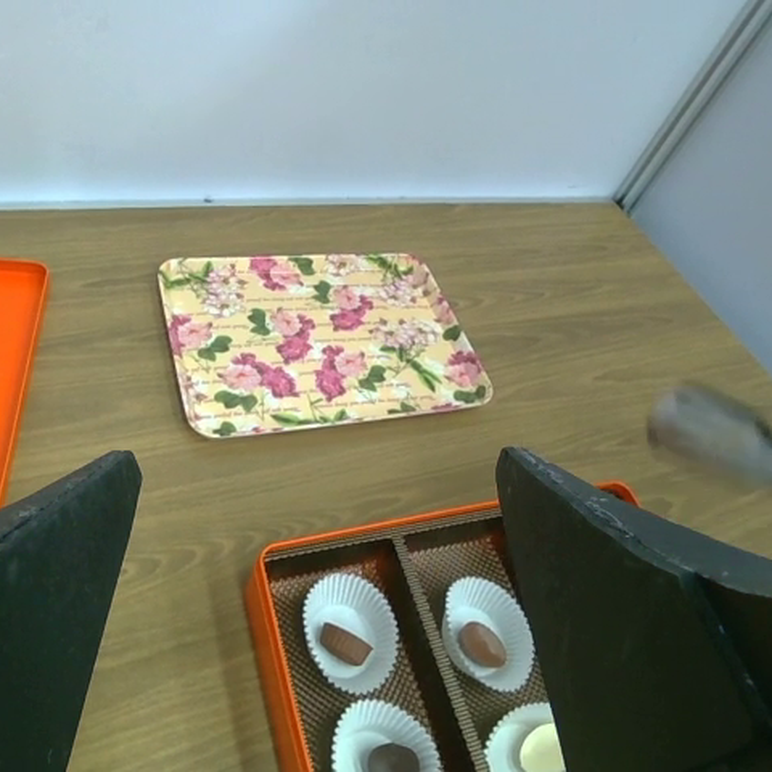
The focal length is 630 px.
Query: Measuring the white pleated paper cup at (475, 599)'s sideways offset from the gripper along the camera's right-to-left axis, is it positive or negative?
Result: negative
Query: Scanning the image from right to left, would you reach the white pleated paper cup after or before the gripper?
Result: before
